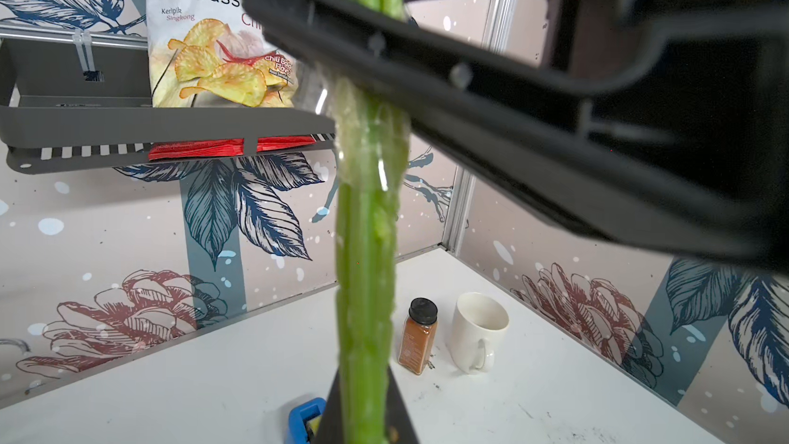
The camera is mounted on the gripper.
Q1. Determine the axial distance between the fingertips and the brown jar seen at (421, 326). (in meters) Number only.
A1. 0.278

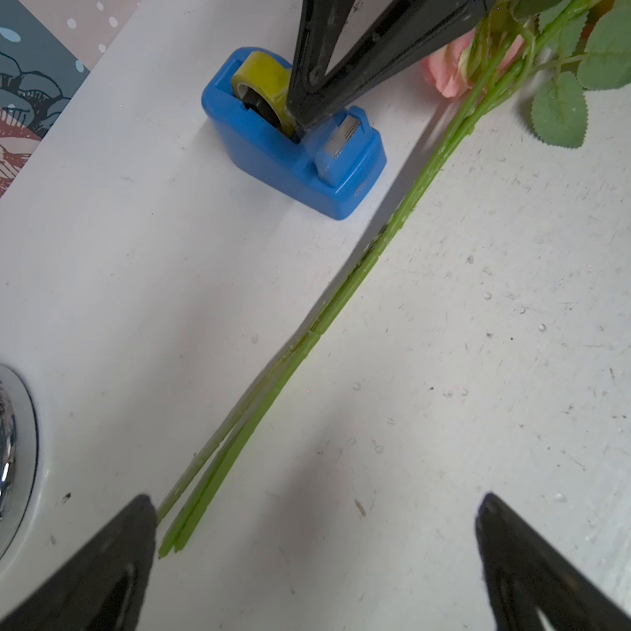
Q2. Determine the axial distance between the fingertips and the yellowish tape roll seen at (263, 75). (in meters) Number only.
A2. 0.173

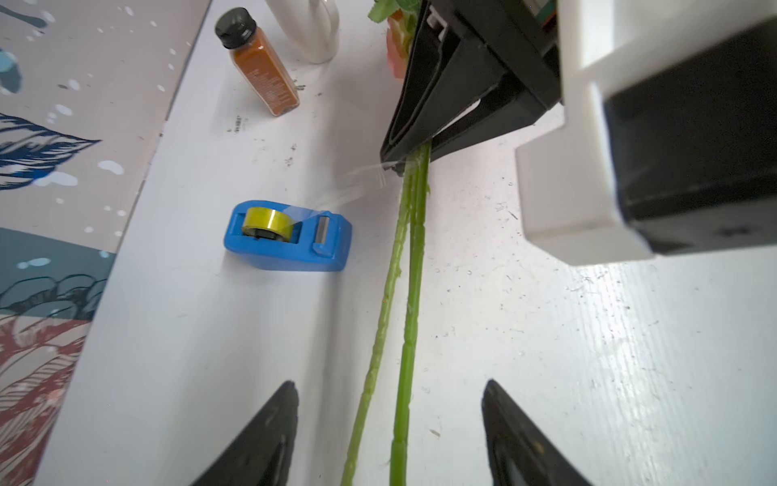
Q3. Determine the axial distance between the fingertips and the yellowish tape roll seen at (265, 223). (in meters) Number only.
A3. 0.168

